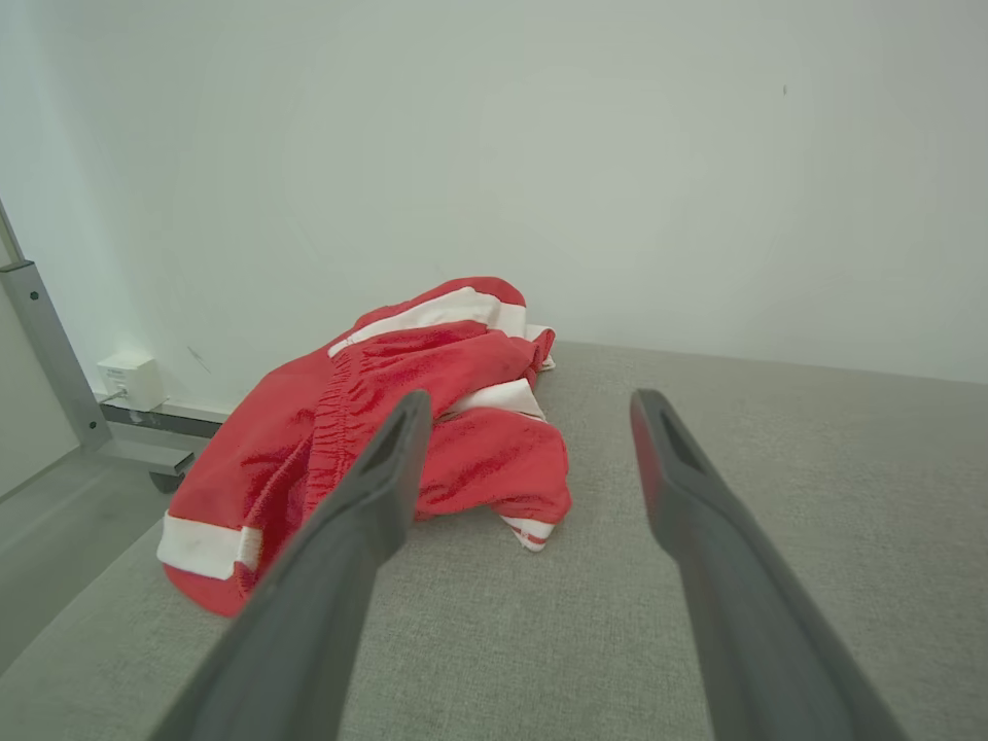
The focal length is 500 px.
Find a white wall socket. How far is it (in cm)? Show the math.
Position in the image: (132, 380)
Opposite edges: (120, 350), (146, 411)
Size in pixels = sqrt((146 - 120)^2 + (411 - 350)^2) = 66 px
Real size ≈ 11.7 cm
Depth = focal length * real size / size in pixels = 500 * 11.7 / 66 = 88.6 cm
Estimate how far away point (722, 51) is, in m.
0.514
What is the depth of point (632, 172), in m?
0.584
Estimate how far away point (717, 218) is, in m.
0.586
